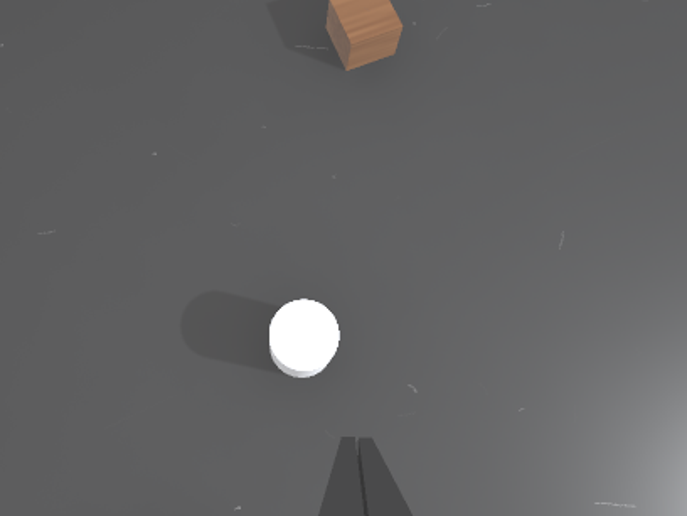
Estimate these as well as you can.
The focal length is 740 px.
To point right at the cap, I need to shift 12 mm left and 0 mm up.
Comparing distances from the fingertips to the spot at (379,220) and to the cube at (362,26), the shorter one belongs to the spot at (379,220).
Projected onto the approach axis, the distance from the fingertips to the cap comes to 75 mm.
